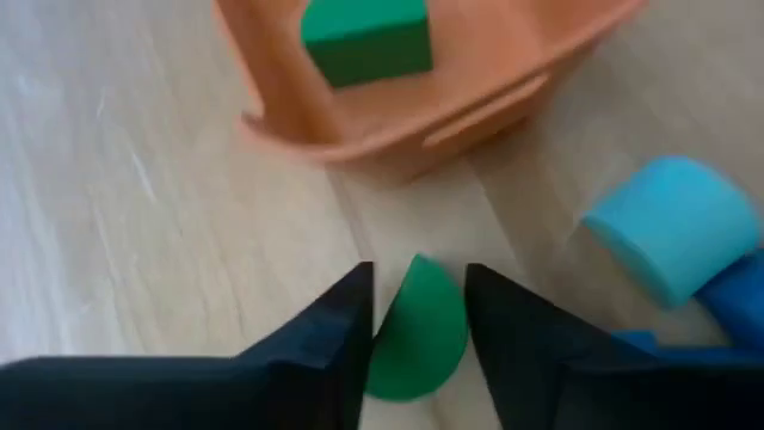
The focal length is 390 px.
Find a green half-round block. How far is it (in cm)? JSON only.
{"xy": [412, 335], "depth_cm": 10.0}
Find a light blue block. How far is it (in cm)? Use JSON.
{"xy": [675, 227], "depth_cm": 10.2}
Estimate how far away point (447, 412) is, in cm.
11.9
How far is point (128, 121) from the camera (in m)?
0.159
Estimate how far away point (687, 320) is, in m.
0.114
